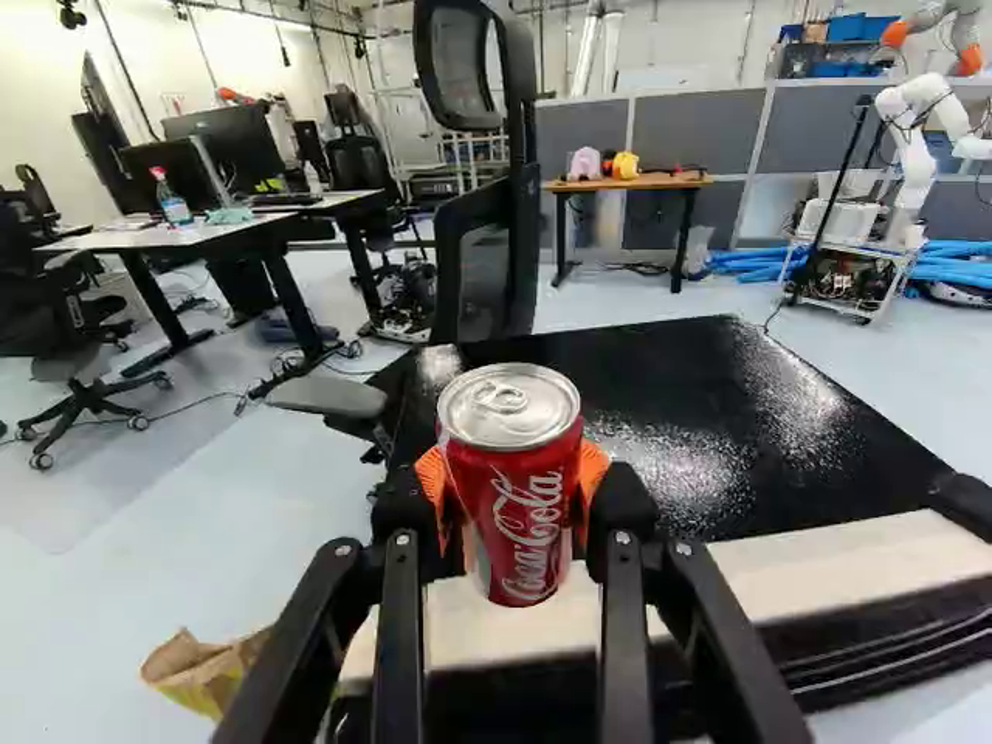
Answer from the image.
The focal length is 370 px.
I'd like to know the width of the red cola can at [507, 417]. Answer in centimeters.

around 4.8 cm

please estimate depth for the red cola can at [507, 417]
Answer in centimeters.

around 13.9 cm

